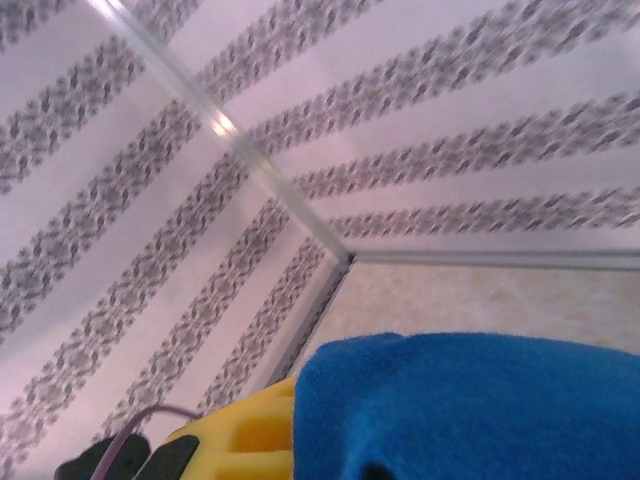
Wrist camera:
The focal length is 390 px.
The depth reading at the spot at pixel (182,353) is 0.74 m.
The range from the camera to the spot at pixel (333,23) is 0.50 m.
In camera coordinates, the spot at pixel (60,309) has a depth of 0.61 m.
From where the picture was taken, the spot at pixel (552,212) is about 0.56 m away.
